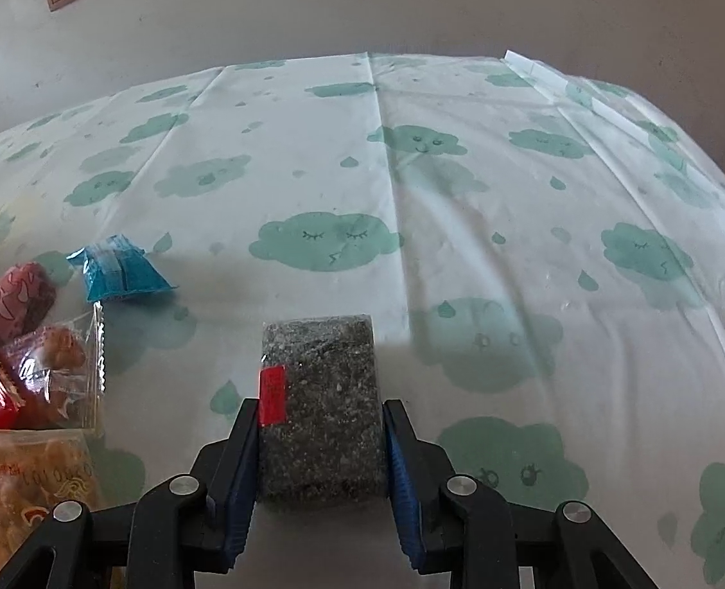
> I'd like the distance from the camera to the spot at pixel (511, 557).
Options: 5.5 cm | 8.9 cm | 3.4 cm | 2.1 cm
5.5 cm
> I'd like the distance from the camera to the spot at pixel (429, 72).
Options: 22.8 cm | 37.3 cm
37.3 cm
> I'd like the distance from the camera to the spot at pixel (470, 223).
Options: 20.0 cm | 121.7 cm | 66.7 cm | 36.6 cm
20.0 cm
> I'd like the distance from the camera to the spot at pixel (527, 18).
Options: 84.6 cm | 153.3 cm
84.6 cm
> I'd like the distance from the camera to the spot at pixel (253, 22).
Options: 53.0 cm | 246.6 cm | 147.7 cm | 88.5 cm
88.5 cm
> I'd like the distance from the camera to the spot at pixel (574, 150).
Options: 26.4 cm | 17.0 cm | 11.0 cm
26.4 cm
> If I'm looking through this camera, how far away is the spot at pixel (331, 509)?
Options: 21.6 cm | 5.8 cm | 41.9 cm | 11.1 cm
11.1 cm
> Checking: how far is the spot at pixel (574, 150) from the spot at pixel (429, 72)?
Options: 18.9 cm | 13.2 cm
18.9 cm
